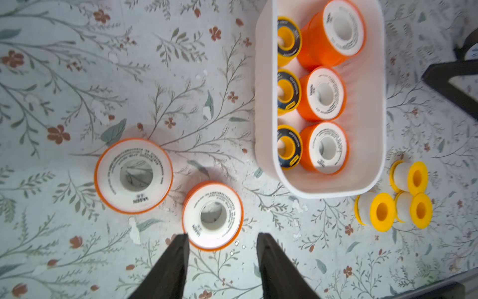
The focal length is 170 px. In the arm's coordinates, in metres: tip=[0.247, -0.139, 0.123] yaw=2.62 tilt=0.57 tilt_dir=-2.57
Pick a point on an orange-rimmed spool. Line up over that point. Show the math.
Orange-rimmed spool: pixel (213, 212)
Spot straight below the gripper: (203, 199)
Gap right in the image ≈ 0.016 m
Gap up in the image ≈ -0.021 m
Image right, in the arm's axes = (cos(yaw), sin(yaw)) = (cos(2.62), sin(2.62)) = (-0.867, 0.498)
Image up, in the arm's axes = (-sin(yaw), cos(yaw)) = (-0.498, -0.867)
Move = gap right × image right + gap up × image up = 0.016 × (-0.867, 0.498) + (-0.021) × (-0.498, -0.867) = (-0.003, 0.026) m
Goal = tip + move = (0.247, -0.139) + (-0.003, 0.026) = (0.244, -0.113) m
Distance to move = √((-0.003)² + 0.026²) = 0.026 m
Lined up to begin with (within 0.02 m)? 0.026 ≥ 0.02, so no
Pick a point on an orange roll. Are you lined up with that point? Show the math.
Orange roll: pixel (321, 105)
Spot straight below the gripper: (203, 199)
Gap right in the image ≈ 0.162 m
Gap up in the image ≈ 0.110 m
Image right, in the arm's axes = (cos(yaw), sin(yaw)) = (cos(2.62), sin(2.62)) = (-0.867, 0.498)
Image up, in the arm's axes = (-sin(yaw), cos(yaw)) = (-0.498, -0.867)
Move = gap right × image right + gap up × image up = 0.162 × (-0.867, 0.498) + 0.110 × (-0.498, -0.867) = (-0.195, -0.015) m
Goal = tip + move = (0.247, -0.139) + (-0.195, -0.015) = (0.052, -0.154) m
Distance to move = √((-0.195)² + (-0.015)²) = 0.196 m
Lined up (within 0.02 m)? 0.196 ≥ 0.02, so no
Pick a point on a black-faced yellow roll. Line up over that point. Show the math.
Black-faced yellow roll: pixel (289, 140)
Spot straight below the gripper: (203, 199)
Gap right in the image ≈ 0.115 m
Gap up in the image ≈ 0.064 m
Image right, in the arm's axes = (cos(yaw), sin(yaw)) = (cos(2.62), sin(2.62)) = (-0.867, 0.498)
Image up, in the arm's axes = (-sin(yaw), cos(yaw)) = (-0.498, -0.867)
Move = gap right × image right + gap up × image up = 0.115 × (-0.867, 0.498) + 0.064 × (-0.498, -0.867) = (-0.132, 0.002) m
Goal = tip + move = (0.247, -0.139) + (-0.132, 0.002) = (0.115, -0.137) m
Distance to move = √((-0.132)² + 0.002²) = 0.132 m
Lined up to begin with (within 0.02 m)? 0.132 ≥ 0.02, so no
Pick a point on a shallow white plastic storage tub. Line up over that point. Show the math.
Shallow white plastic storage tub: pixel (361, 119)
Spot straight below the gripper: (203, 199)
Gap right in the image ≈ 0.214 m
Gap up in the image ≈ 0.091 m
Image right, in the arm's axes = (cos(yaw), sin(yaw)) = (cos(2.62), sin(2.62)) = (-0.867, 0.498)
Image up, in the arm's axes = (-sin(yaw), cos(yaw)) = (-0.498, -0.867)
Move = gap right × image right + gap up × image up = 0.214 × (-0.867, 0.498) + 0.091 × (-0.498, -0.867) = (-0.231, 0.028) m
Goal = tip + move = (0.247, -0.139) + (-0.231, 0.028) = (0.016, -0.111) m
Distance to move = √((-0.231)² + 0.028²) = 0.233 m
Lined up to begin with (within 0.02 m)? 0.233 ≥ 0.02, so no
